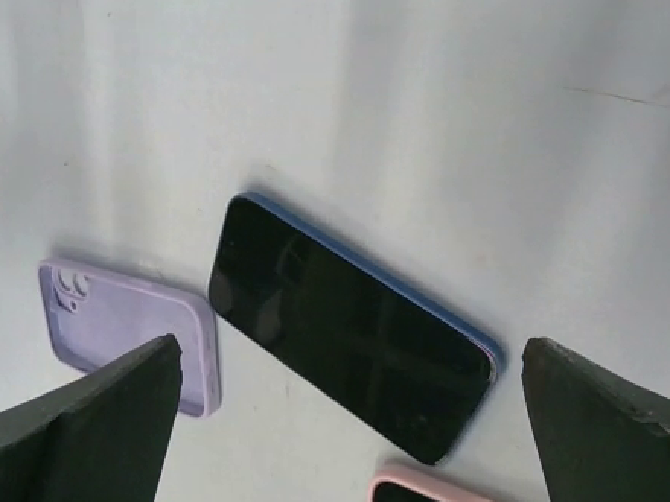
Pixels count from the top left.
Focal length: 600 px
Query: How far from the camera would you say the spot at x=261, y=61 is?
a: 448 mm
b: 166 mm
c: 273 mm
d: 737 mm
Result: c
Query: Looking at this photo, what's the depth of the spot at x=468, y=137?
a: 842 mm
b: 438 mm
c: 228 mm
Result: c
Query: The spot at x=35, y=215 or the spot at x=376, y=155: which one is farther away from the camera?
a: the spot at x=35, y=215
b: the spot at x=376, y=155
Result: a
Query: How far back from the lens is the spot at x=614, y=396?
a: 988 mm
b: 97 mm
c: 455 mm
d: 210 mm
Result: b
